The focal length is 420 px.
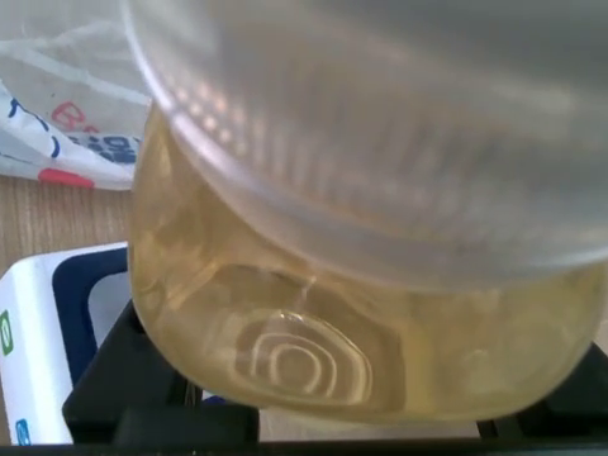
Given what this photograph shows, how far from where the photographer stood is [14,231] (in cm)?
21.8

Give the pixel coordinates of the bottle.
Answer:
(361,265)

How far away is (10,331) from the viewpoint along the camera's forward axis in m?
0.175

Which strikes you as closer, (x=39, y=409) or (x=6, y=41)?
(x=39, y=409)

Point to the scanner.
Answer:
[39, 342]

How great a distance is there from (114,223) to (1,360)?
0.323 ft

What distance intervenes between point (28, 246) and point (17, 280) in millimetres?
59

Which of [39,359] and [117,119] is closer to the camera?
[39,359]

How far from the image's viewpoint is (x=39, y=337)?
164 mm

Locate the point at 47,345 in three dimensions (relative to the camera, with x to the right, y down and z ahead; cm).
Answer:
(-10.5, 4.8, 16.3)

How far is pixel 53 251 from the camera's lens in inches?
8.94

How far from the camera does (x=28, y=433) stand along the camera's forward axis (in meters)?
0.164

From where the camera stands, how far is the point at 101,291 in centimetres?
18.1

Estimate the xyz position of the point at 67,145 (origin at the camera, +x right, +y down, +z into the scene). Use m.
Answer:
(-0.109, -0.039, 0.185)

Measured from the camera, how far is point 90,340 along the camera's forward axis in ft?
0.562

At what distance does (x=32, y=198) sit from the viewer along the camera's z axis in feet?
0.750

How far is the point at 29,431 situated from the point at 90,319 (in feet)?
0.163

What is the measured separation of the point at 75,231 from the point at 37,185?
34 mm

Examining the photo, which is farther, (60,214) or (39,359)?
(60,214)
